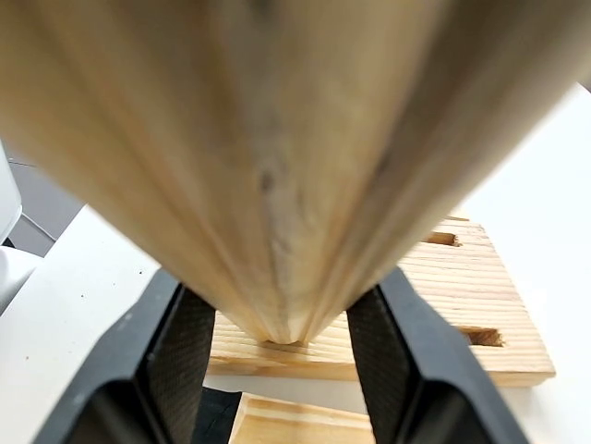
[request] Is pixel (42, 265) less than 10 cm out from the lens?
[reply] No
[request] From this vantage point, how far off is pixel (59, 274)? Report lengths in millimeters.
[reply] About 205 mm
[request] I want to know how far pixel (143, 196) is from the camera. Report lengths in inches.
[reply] About 2 in
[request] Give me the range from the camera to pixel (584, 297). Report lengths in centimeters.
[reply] About 22 cm
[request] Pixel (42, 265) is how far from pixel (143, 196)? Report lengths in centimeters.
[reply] About 23 cm
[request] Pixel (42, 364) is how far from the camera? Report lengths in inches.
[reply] About 7 in
